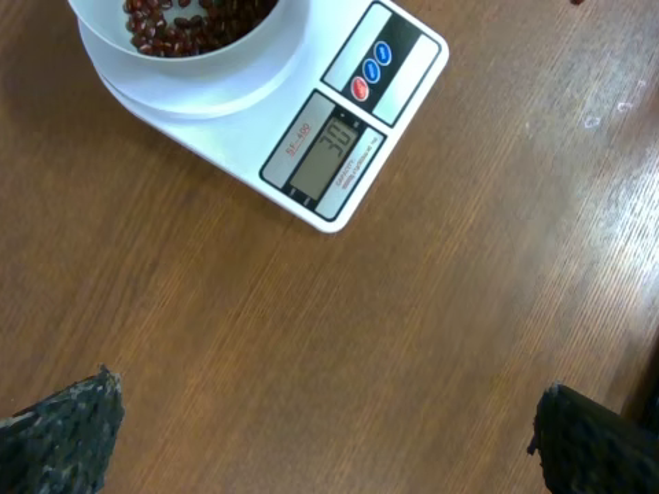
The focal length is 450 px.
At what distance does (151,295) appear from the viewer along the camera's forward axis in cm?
28.8

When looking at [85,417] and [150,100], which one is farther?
[150,100]

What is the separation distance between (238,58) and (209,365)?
0.603 feet

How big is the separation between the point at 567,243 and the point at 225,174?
9.17 inches

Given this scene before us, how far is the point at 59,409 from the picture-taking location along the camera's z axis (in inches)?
3.04

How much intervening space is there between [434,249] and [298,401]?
13.1cm

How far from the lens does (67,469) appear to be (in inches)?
3.15

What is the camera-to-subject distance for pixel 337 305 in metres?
0.288

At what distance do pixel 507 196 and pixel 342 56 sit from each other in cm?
14.3

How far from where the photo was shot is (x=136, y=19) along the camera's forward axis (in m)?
0.263

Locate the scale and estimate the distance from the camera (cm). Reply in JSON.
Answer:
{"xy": [262, 133], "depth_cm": 27.7}

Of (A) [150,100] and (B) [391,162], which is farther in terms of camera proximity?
(B) [391,162]

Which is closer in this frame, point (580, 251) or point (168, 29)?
point (168, 29)

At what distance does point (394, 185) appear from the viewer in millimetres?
298

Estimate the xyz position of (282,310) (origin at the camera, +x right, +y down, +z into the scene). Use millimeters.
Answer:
(-30, 41, 287)

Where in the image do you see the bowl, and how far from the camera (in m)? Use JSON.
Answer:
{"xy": [195, 28], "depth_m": 0.266}

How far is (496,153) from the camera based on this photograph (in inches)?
11.87

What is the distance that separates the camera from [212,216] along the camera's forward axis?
0.966 ft

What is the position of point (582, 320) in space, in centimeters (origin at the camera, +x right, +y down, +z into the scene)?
(16.7, 4.8, 28.9)
